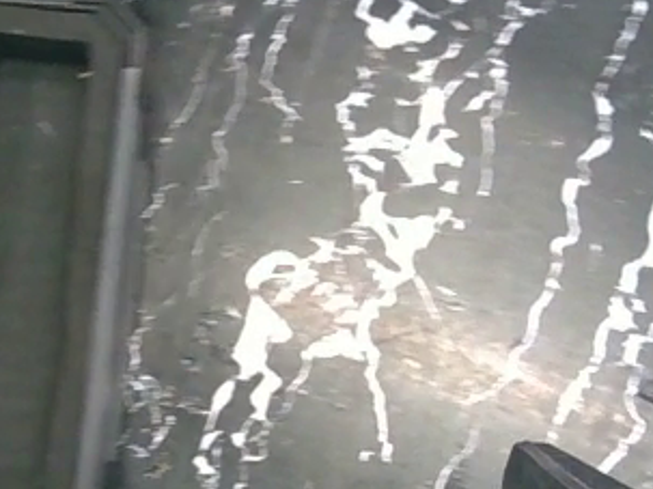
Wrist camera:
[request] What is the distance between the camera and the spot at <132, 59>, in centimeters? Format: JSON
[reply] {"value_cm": 32.7}
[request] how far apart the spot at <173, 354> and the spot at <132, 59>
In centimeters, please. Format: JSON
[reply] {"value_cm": 11.1}
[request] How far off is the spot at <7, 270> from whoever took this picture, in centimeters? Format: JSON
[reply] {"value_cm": 33.1}
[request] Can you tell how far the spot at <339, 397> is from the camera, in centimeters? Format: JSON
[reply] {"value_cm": 35.8}
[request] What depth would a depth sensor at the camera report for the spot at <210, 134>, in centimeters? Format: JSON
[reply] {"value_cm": 37.7}
